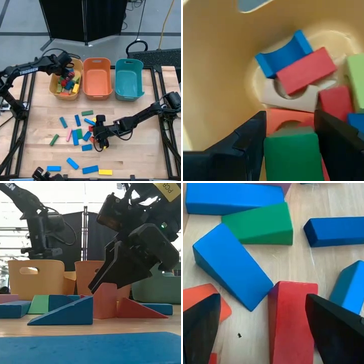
required vertical TCP shift to the scattered blue blocks at 231,265, wrist frame (centimeters; count up as positive)	+1.1
required vertical TCP shift to the red block at 291,322, wrist frame (centimeters; positive means up)	-2.1
fingertip approach distance the scattered blue blocks at 231,265 (centimeters)	2.9
